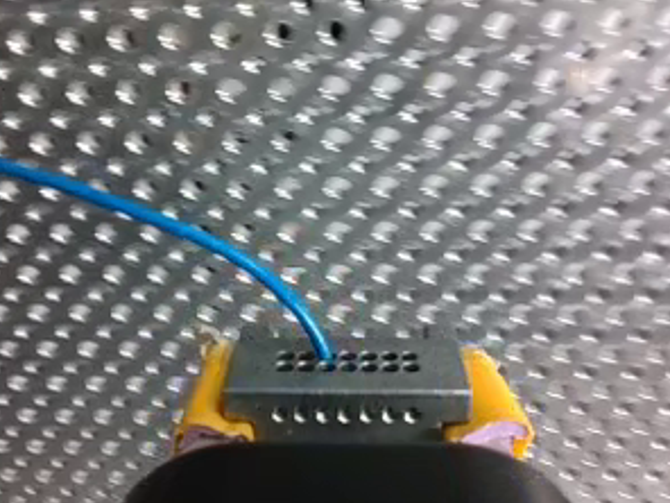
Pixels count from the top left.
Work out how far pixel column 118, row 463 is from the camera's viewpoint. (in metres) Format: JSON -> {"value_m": 0.354}
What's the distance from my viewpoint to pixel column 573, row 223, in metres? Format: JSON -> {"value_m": 0.276}
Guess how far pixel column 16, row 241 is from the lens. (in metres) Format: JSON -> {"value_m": 0.303}
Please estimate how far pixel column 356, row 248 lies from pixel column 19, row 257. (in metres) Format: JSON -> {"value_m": 0.151}
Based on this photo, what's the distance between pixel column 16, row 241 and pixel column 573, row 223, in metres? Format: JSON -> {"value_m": 0.239}
